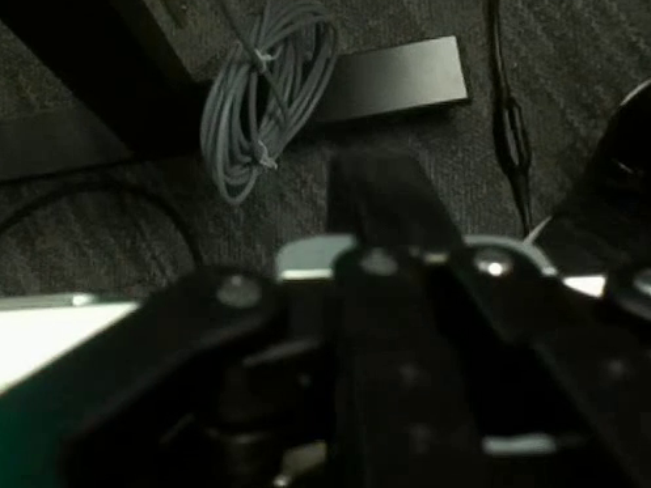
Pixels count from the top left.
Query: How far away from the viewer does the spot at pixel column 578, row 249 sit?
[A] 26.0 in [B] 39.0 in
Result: [B] 39.0 in
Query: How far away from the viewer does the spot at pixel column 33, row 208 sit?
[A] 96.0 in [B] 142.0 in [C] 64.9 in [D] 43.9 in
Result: [D] 43.9 in
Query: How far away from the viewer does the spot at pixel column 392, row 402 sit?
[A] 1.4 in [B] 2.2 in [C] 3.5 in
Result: [C] 3.5 in
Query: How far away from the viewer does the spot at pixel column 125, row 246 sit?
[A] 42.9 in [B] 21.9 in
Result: [A] 42.9 in
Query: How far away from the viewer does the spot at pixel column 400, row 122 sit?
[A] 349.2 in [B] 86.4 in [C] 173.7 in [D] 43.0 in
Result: [D] 43.0 in
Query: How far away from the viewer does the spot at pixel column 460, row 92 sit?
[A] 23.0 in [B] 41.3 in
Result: [B] 41.3 in
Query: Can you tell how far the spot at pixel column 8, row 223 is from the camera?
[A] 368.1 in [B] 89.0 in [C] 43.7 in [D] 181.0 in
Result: [C] 43.7 in
